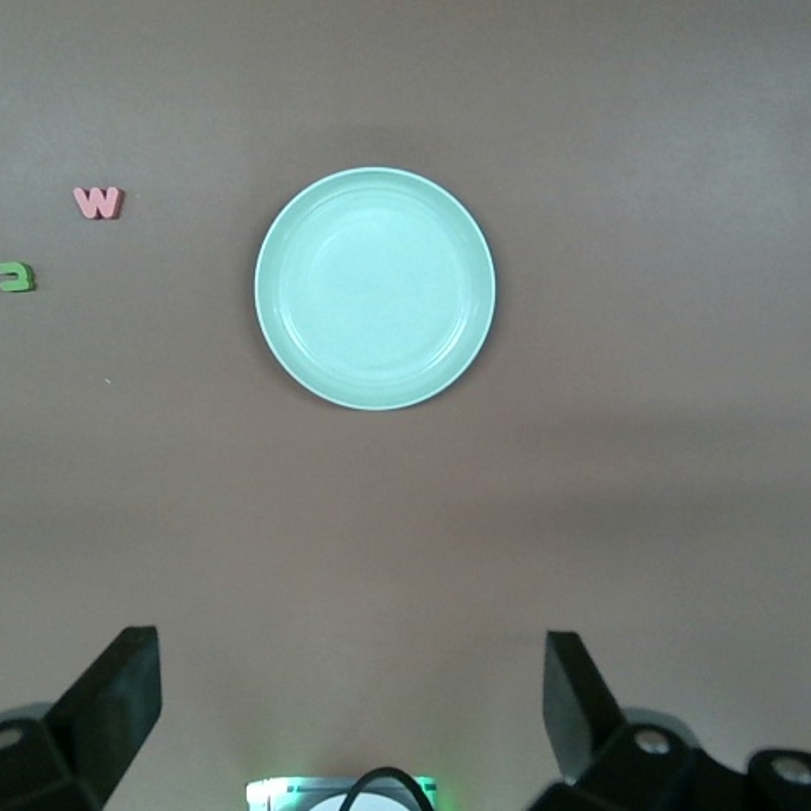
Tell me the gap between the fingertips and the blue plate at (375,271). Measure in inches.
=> I'd put it at 16.9 inches.
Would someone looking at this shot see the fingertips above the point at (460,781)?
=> Yes.
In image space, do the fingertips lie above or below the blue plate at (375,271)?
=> The fingertips appear below the blue plate at (375,271) in the picture.
